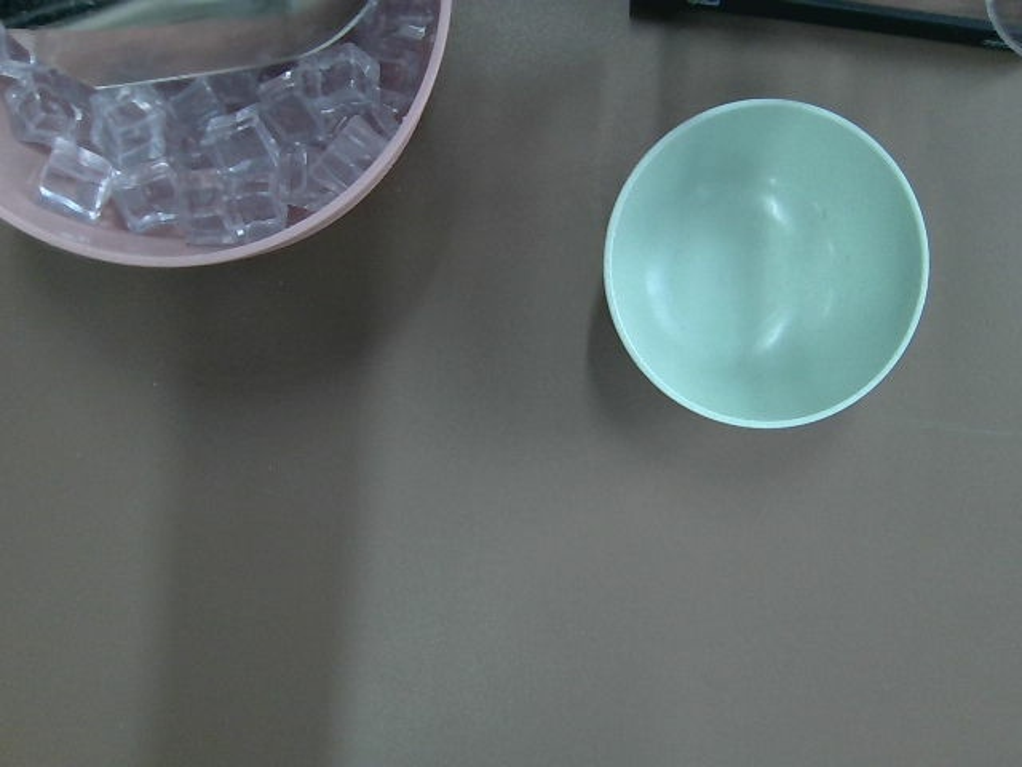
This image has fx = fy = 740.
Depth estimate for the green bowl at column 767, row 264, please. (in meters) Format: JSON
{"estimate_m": 0.354}
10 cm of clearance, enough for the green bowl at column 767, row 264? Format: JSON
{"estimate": false}
